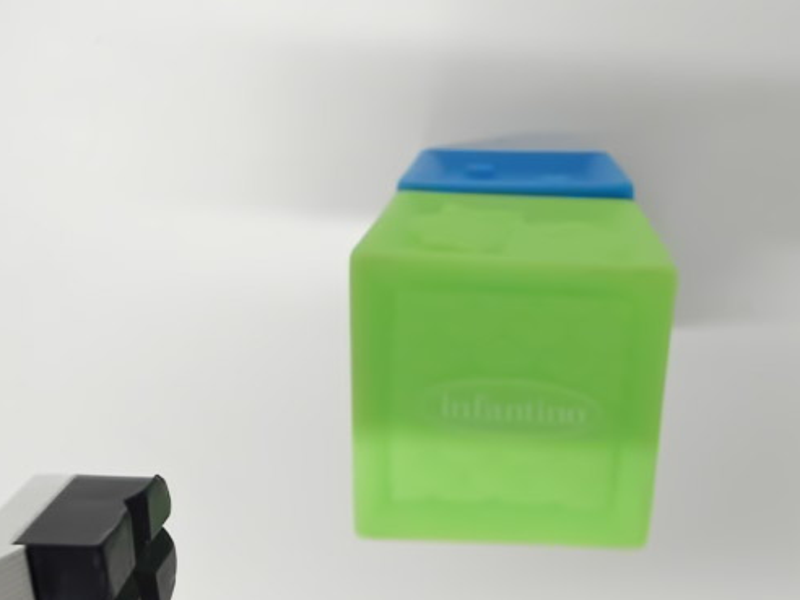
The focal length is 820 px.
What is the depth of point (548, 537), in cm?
14.9
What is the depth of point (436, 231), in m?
0.15
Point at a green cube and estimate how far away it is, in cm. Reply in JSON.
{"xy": [511, 314], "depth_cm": 13.7}
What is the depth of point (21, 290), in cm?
24.7
